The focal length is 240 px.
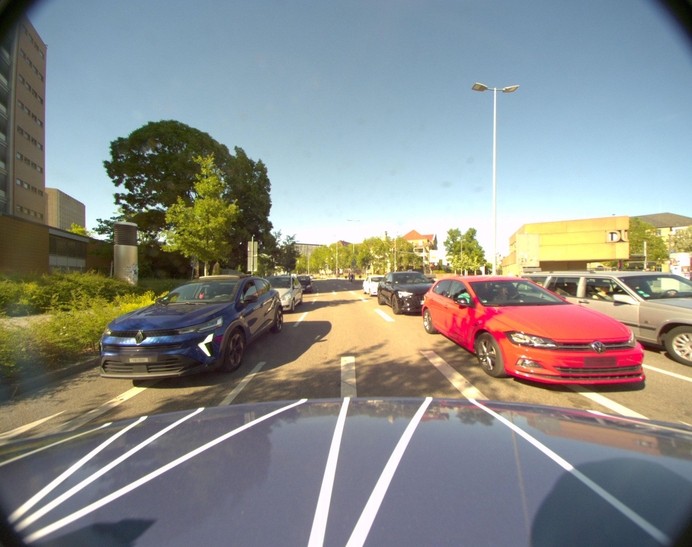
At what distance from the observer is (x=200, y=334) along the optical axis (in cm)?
341

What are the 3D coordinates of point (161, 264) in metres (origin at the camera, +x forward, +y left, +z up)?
(35.15, 26.91, 1.74)

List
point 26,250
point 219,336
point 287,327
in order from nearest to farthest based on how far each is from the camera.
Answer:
point 219,336
point 287,327
point 26,250

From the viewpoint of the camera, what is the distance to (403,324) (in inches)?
307

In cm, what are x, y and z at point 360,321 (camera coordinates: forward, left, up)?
(861, -46, -161)

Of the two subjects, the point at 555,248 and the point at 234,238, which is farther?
the point at 555,248

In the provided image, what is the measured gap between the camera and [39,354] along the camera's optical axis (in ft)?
13.1

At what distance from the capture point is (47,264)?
17.5m

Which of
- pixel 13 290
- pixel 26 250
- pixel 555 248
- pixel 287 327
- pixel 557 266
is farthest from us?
pixel 557 266

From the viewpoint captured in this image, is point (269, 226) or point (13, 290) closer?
point (13, 290)

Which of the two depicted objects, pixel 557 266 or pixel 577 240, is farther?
pixel 557 266

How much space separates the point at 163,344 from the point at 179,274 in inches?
1548

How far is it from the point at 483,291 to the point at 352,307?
27.5 ft

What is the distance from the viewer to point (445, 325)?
4.87 metres

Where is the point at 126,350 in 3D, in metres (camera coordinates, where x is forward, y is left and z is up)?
(3.17, 2.88, -0.97)

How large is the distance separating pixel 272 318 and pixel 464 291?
14.7ft

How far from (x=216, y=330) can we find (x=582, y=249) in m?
38.0

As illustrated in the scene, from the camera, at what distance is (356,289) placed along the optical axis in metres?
25.5

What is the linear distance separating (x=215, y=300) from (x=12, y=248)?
19.5 metres

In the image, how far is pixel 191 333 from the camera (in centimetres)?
337

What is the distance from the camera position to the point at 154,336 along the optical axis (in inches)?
128

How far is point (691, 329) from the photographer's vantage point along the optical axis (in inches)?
141

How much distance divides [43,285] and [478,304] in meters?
15.6
